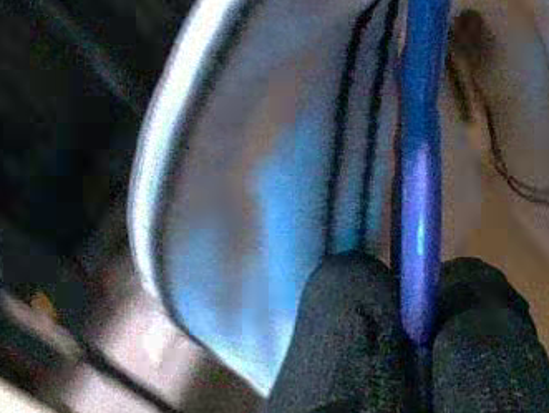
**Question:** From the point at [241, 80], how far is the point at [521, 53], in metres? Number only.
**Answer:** 0.046

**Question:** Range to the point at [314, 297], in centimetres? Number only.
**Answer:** 8.2

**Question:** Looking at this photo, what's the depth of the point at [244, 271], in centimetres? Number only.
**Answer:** 10.2

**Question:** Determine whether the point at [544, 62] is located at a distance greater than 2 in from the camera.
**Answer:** Yes

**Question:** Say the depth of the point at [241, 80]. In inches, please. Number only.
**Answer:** 3.3

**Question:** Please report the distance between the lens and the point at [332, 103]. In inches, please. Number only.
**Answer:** 3.5

